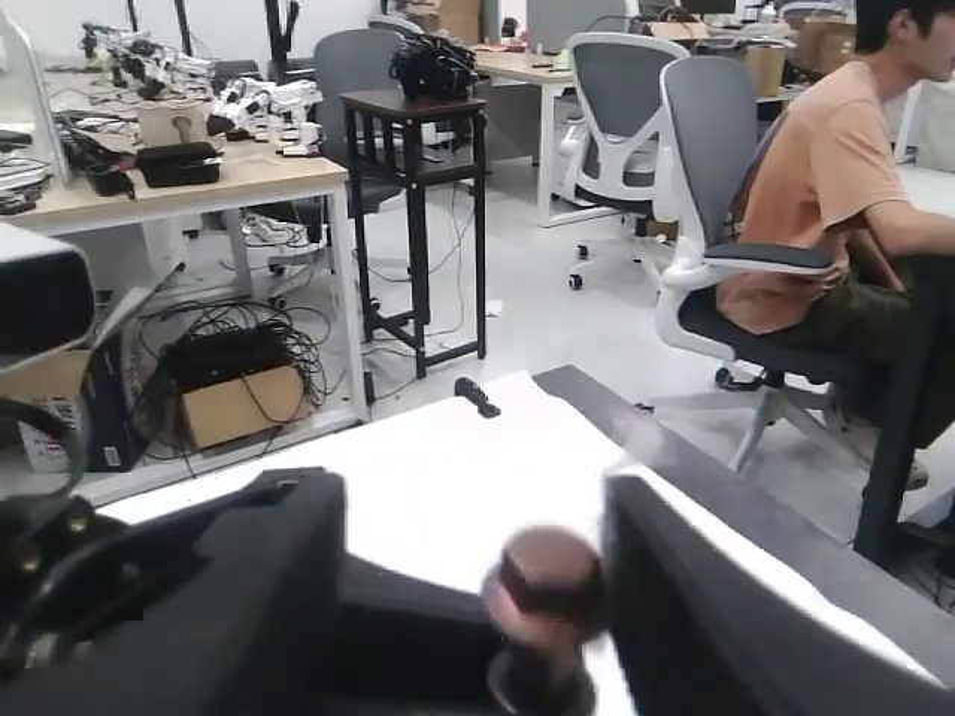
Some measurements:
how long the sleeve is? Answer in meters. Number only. 0.2
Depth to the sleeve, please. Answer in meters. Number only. 1.4
